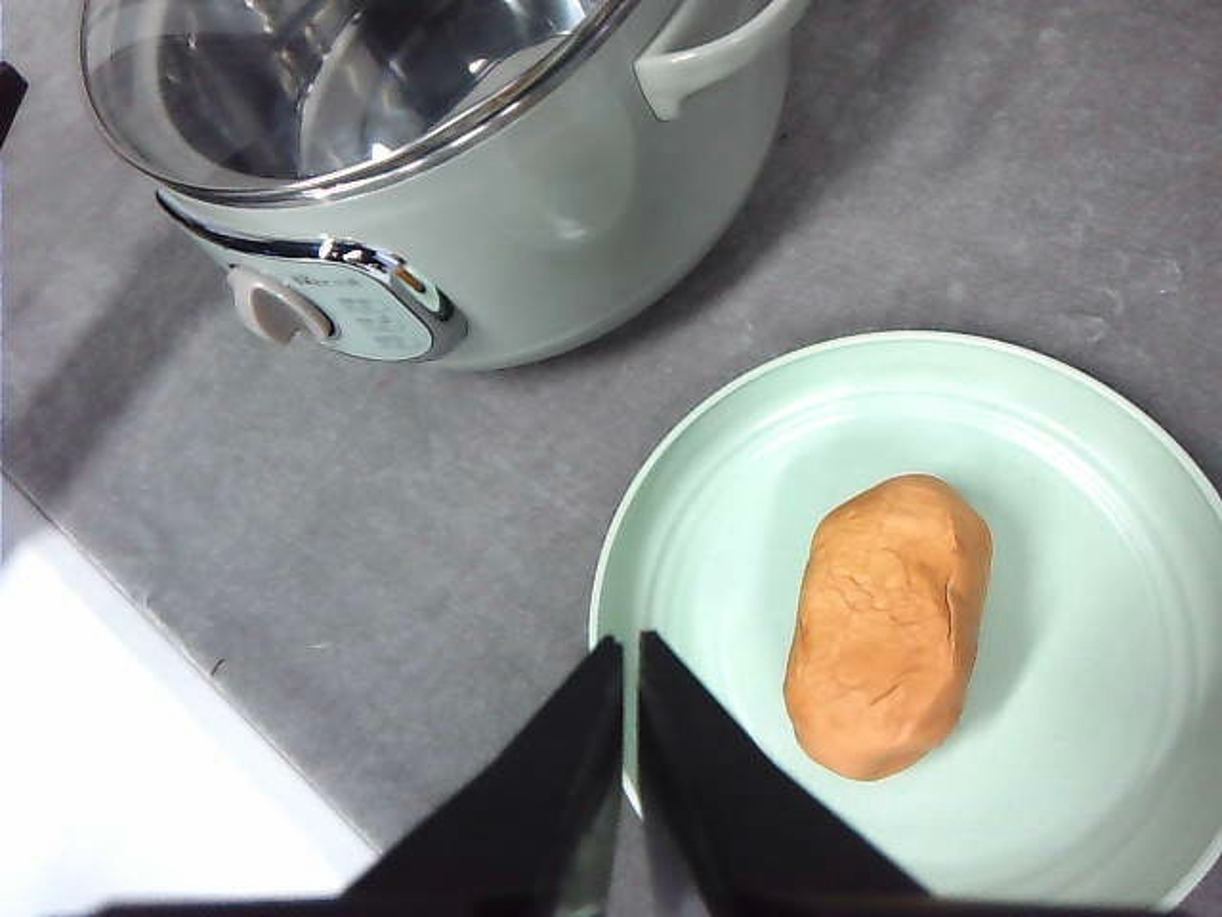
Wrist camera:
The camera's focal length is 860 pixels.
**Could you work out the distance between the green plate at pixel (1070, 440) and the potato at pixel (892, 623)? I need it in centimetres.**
About 10 centimetres.

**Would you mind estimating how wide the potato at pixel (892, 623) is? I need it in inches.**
About 2 inches.

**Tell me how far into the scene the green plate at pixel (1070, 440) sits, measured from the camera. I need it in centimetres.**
About 29 centimetres.

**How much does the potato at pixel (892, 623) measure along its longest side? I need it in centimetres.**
About 9 centimetres.

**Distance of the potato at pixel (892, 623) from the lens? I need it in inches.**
About 9 inches.

